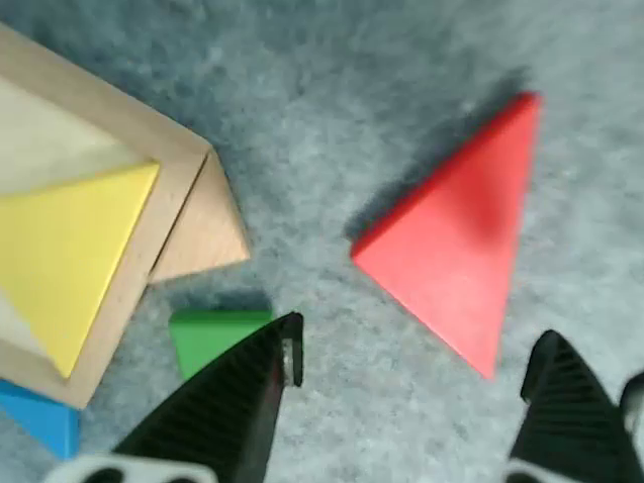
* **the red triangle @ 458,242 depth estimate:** 5.3 inches
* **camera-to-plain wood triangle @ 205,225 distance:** 5.4 inches
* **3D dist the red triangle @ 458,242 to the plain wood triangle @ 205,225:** 3.0 inches
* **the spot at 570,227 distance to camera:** 5.5 inches
